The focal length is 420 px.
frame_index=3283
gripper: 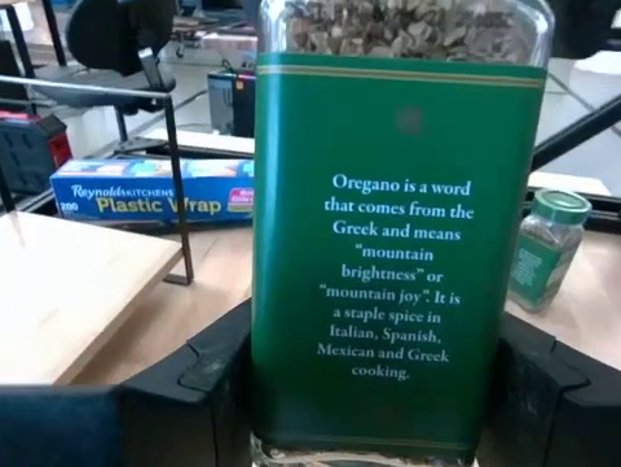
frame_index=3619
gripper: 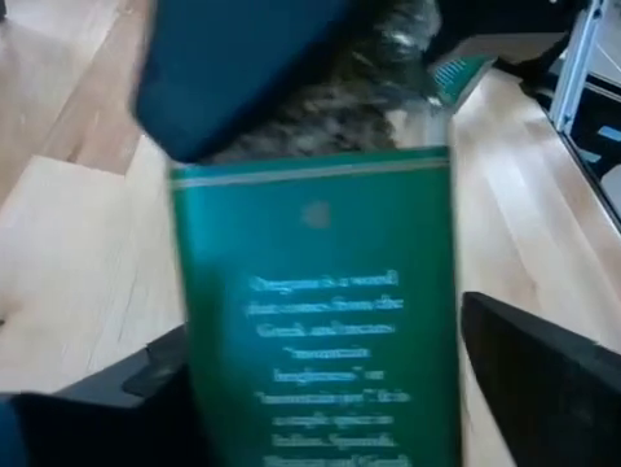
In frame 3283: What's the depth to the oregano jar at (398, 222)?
6.6 cm

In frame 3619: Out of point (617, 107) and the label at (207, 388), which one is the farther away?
point (617, 107)

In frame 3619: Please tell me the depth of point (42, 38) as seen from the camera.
26.4 cm

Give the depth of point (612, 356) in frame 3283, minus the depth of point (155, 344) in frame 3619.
27.3 cm

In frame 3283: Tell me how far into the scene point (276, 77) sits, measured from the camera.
6.2 cm

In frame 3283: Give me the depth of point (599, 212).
52.2 cm

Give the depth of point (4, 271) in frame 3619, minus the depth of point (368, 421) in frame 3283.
9.6 cm

